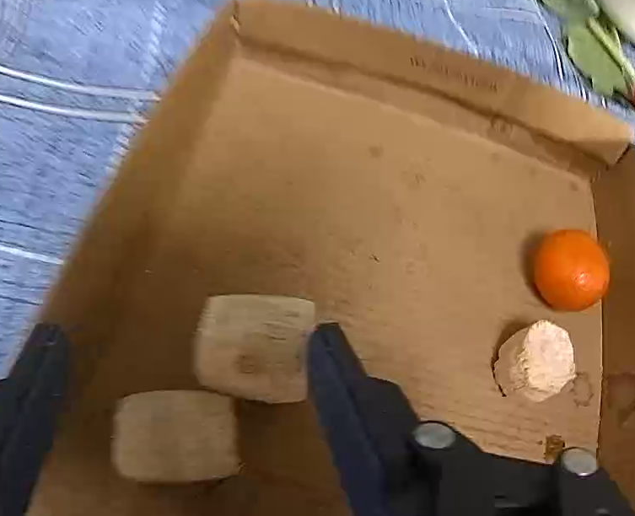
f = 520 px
How much distance separates the camera from pixel [531, 329]? A rough figure will do. Answer: 17cm.
What depth would a depth sensor at the camera report for pixel [137, 105]? A rough figure will do. Answer: 21cm.
How far away does pixel [352, 116] sit from the point where this was shot? A rough figure will do. Answer: 23cm.
